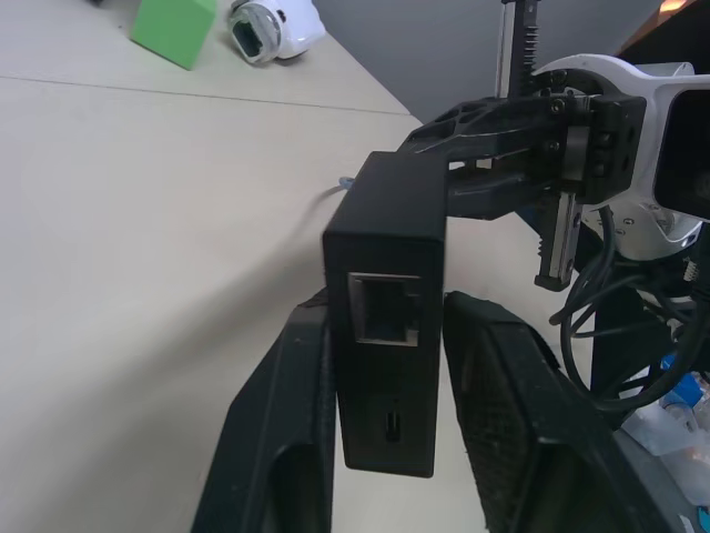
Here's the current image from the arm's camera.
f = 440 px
Estimate depth: the spot at (702, 209).
approximately 15.7 cm
how far away is the spot at (398, 402) from the camera in this shot
approximately 8.5 cm
How far from the camera would you say the spot at (357, 188) is?
approximately 8.7 cm
How far does the spot at (166, 383) sit from the spot at (357, 188)?
approximately 12.1 cm
What depth does the camera see the spot at (166, 383) at?
approximately 16.5 cm
